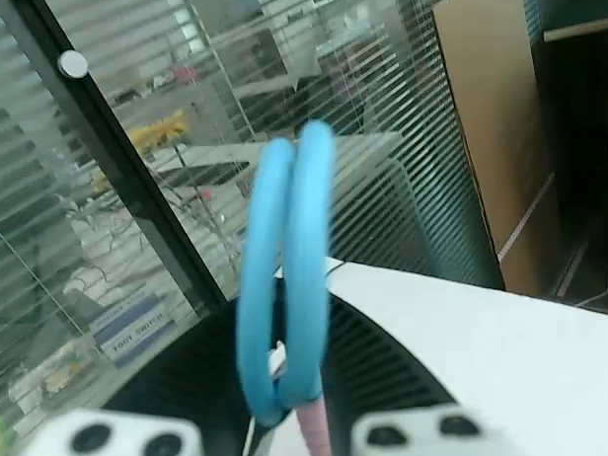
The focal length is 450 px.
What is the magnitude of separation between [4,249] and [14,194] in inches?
2.80

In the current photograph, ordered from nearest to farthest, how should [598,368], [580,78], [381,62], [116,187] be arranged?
[598,368]
[116,187]
[381,62]
[580,78]

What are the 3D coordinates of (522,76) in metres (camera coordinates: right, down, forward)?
(0.579, -0.402, 1.187)

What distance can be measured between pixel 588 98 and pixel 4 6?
1.535m

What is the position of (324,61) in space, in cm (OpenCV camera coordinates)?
(3.8, -31.1, 83.2)

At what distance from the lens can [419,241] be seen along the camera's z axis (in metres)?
1.064

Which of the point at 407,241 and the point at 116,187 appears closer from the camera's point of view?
the point at 116,187

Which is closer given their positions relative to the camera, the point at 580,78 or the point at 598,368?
the point at 598,368

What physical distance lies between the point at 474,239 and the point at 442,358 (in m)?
0.756

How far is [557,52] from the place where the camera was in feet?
4.240

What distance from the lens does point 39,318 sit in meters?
0.617

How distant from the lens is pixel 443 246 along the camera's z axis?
112.3 centimetres

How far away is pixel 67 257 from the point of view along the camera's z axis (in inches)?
24.56

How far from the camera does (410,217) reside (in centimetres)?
103.1

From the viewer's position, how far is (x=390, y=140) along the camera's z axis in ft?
3.166

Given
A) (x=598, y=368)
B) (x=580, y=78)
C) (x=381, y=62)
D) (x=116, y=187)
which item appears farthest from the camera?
(x=580, y=78)

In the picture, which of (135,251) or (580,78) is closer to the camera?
(135,251)

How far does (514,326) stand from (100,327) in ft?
1.848

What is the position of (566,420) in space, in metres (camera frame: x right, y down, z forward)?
(0.239, 0.176, 0.412)

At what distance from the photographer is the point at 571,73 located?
4.528 feet

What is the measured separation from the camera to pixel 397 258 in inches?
40.07

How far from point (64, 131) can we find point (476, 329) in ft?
1.896

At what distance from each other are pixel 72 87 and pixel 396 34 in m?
0.640
